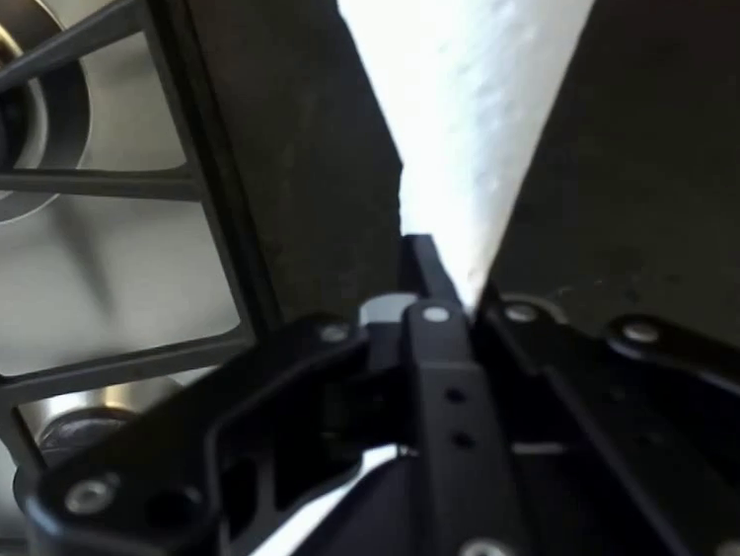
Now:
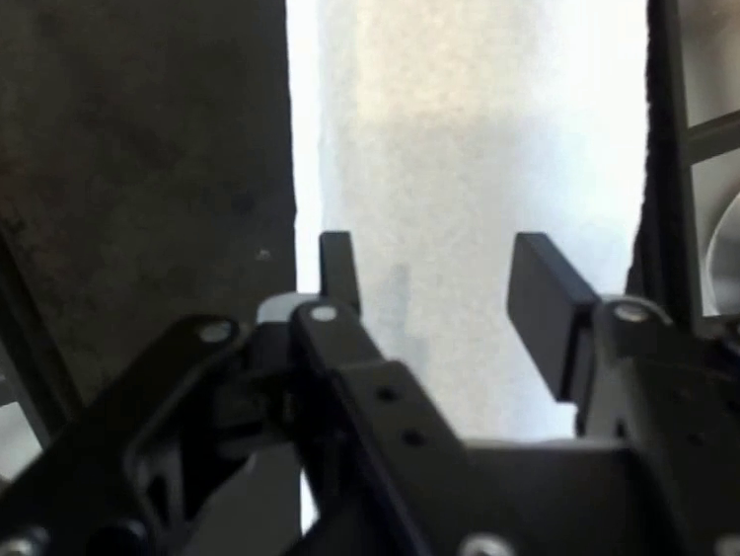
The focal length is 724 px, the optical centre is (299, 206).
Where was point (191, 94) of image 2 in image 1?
hidden
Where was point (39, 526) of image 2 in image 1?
on the gripper
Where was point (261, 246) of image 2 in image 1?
hidden
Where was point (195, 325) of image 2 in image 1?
on the gripper
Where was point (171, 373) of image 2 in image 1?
on the gripper
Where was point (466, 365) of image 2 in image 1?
hidden
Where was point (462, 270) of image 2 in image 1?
hidden
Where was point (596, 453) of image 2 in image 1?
on the gripper
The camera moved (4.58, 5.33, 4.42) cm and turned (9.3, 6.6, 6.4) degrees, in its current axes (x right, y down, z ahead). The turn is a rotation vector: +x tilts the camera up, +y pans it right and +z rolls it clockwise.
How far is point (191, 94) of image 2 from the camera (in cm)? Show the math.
Match in image 1: hidden, so can't triangulate
Estimated depth ≈ 20.2 cm
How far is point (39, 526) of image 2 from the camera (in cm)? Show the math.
Match in image 1: it moves with the camera, so can't triangulate
Estimated depth ≈ 8.0 cm
